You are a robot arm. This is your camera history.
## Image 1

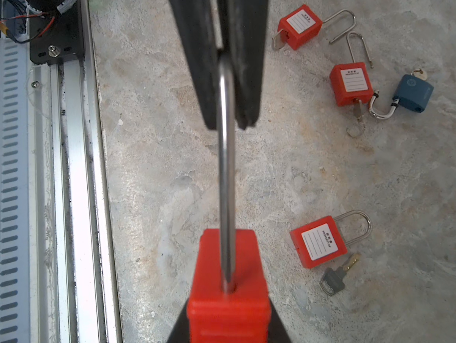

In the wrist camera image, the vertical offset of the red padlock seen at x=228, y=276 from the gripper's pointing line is 3 centimetres up.
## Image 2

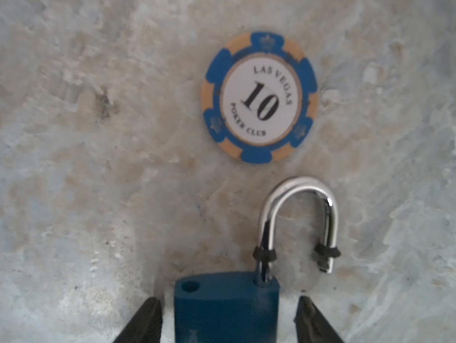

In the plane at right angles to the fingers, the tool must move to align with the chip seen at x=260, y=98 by 1 centimetre right and 7 centimetres up.
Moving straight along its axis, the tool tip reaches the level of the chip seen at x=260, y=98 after 3 centimetres.
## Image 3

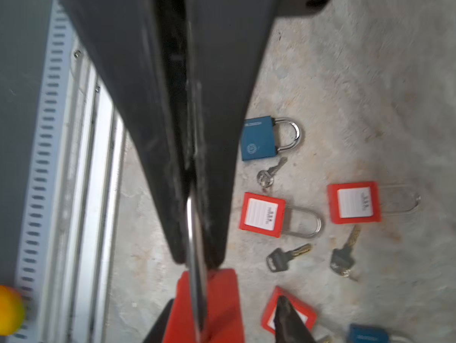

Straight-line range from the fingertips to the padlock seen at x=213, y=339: 3 centimetres.
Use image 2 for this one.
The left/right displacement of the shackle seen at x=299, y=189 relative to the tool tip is 3 centimetres right.
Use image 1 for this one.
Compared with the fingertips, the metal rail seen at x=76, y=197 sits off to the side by 17 centimetres left.
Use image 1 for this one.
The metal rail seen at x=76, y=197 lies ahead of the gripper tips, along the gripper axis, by 20 centimetres.
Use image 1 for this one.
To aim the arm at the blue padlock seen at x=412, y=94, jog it 24 centimetres right and 2 centimetres up.
